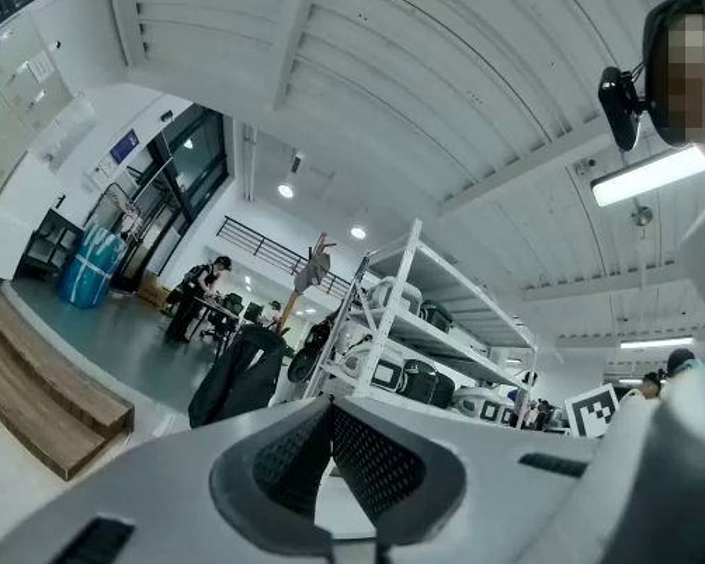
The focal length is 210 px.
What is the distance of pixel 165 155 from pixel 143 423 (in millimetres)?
4157

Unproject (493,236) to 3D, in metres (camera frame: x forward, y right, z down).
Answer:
(2.142, 1.556, -0.508)

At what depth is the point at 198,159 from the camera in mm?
3748

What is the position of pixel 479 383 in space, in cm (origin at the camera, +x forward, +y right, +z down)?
(213.1, 148.0, 113.6)

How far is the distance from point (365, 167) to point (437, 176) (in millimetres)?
673

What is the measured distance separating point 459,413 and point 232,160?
6.90m

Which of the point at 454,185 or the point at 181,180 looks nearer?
the point at 454,185

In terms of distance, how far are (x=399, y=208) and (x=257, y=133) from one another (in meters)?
4.46

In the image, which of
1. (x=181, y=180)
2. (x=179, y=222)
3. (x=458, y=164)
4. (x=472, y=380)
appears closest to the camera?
(x=458, y=164)

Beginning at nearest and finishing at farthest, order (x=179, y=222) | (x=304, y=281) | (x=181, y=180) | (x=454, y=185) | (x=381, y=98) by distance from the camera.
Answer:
(x=304, y=281), (x=381, y=98), (x=454, y=185), (x=181, y=180), (x=179, y=222)

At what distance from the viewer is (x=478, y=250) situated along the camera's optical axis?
2.42 metres

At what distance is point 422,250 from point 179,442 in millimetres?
1265

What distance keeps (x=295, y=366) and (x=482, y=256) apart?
8.476 feet

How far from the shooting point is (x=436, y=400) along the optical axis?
4.367 feet

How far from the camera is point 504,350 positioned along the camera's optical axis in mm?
2152

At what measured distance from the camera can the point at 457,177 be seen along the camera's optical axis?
177.8cm

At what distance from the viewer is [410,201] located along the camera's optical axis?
6.859ft

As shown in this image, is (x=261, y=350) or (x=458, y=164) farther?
(x=458, y=164)

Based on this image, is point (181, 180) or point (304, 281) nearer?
point (304, 281)

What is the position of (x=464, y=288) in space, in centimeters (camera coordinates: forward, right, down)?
(143.8, 79.1, 3.9)

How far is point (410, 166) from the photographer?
1852mm

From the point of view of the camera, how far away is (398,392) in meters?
1.19

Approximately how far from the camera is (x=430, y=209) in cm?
213.0
